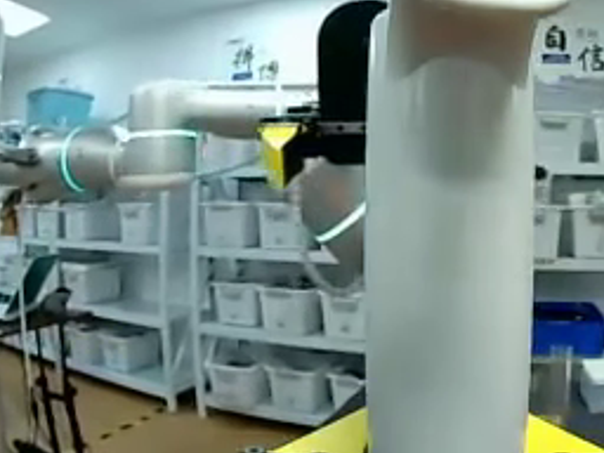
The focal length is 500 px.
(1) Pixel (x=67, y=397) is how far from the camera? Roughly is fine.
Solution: 1.7m
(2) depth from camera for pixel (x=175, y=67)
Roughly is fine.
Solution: 3.5m
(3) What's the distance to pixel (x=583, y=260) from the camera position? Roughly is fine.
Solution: 1.9m
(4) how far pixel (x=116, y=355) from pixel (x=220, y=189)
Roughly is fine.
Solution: 1.3m
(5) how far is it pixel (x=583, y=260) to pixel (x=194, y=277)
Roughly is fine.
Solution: 2.0m
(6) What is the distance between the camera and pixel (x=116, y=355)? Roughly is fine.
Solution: 3.1m
